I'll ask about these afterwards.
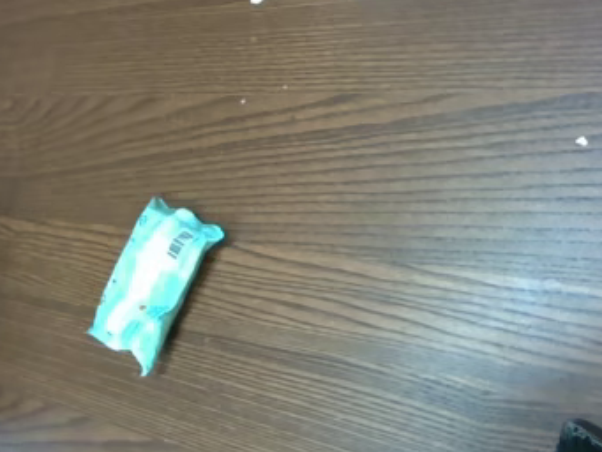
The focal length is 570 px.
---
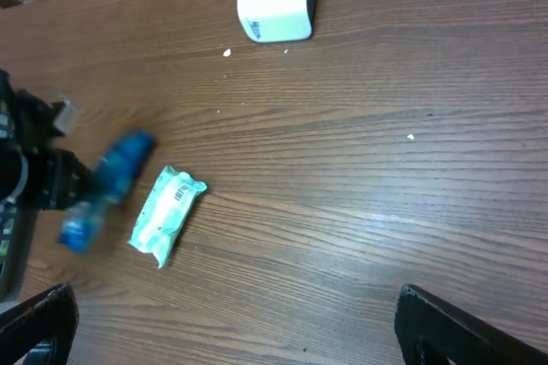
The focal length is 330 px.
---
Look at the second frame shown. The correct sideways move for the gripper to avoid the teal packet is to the right.
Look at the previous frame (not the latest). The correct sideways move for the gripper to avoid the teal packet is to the right.
